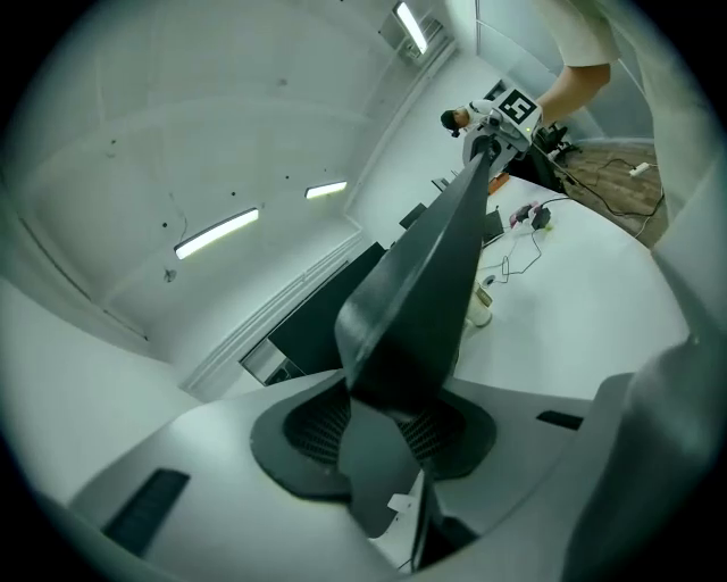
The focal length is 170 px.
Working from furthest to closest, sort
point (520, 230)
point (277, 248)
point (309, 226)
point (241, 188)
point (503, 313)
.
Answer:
1. point (309, 226)
2. point (277, 248)
3. point (241, 188)
4. point (520, 230)
5. point (503, 313)

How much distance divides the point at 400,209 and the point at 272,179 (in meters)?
3.184

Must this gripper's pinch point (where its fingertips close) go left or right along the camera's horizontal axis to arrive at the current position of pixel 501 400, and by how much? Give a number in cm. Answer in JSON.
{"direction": "right", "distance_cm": 4.4}

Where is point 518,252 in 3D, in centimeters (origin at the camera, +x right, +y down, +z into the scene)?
(62.4, -13.3, 56.4)

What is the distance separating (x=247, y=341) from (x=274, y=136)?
3.603 meters

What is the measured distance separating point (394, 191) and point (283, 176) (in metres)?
2.752

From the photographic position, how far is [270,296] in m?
3.191

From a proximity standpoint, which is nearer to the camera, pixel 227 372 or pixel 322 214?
pixel 227 372

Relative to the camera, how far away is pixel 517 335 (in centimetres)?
35.0

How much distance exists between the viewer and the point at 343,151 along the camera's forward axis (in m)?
3.644

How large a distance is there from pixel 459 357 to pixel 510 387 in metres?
0.213

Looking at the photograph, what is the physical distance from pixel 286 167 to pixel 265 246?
1815mm

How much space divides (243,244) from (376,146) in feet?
13.019

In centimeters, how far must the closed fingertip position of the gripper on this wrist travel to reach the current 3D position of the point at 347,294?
46.0

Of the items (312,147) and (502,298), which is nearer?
(502,298)

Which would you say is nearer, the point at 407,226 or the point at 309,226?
the point at 407,226

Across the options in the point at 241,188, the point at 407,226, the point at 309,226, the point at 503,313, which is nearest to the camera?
the point at 503,313

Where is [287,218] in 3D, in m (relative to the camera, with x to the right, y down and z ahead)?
(-1.885, -1.594, 3.748)

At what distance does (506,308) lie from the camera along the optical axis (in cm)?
45.2

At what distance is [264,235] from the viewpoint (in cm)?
343.4

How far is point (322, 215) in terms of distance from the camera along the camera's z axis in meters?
4.835

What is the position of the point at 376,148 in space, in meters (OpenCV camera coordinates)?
(0.251, -3.515, 3.711)

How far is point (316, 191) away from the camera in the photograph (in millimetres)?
3363

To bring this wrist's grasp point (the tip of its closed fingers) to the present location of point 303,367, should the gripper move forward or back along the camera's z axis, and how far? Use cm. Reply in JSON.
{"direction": "forward", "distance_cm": 28.5}

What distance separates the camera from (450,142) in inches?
114.47

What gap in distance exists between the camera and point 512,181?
1.131 metres

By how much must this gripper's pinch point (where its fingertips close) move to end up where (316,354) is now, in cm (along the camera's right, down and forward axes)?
(-14.2, 12.9, 31.7)
